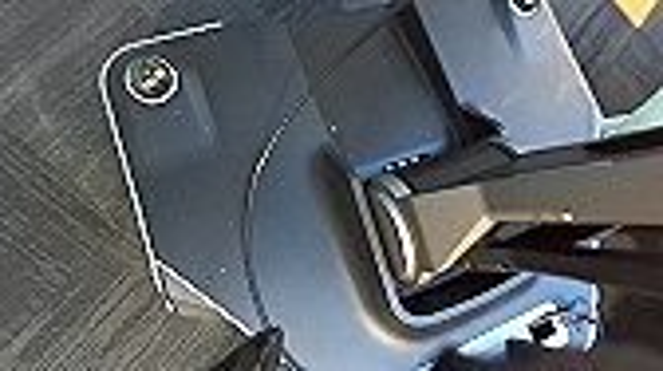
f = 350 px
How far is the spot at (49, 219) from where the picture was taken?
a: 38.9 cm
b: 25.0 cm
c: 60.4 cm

c

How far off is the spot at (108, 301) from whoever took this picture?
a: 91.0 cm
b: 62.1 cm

b

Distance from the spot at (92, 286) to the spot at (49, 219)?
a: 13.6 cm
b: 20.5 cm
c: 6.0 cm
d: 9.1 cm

a

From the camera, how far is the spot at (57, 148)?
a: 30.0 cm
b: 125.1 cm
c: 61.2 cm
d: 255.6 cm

c

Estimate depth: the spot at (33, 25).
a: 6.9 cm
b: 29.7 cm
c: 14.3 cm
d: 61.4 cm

d

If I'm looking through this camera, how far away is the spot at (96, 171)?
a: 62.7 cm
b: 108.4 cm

a

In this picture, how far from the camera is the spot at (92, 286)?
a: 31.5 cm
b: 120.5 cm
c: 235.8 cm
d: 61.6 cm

d

